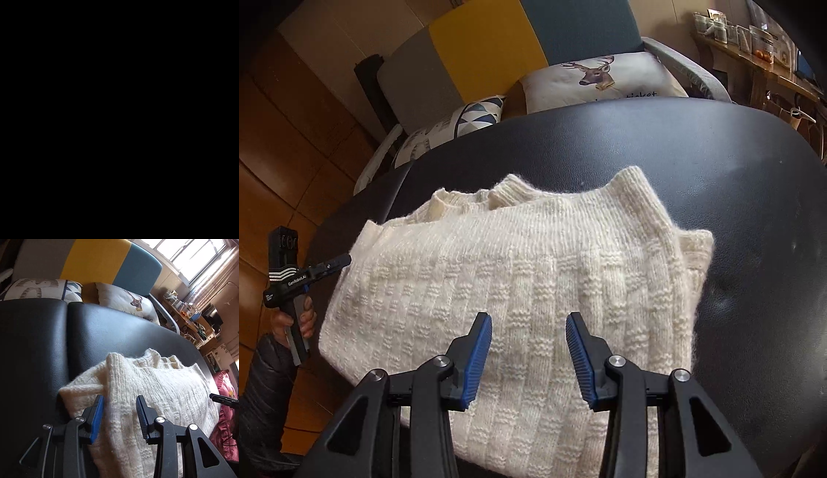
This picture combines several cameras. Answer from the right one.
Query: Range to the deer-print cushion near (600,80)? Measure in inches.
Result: 19.0 in.
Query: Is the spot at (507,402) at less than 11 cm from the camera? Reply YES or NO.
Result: NO.
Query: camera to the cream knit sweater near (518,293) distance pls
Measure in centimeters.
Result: 18.3 cm.
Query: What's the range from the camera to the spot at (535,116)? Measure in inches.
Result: 13.8 in.
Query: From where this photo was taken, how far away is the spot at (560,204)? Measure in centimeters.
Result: 22.3 cm.
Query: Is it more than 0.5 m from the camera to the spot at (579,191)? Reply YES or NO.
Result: NO.
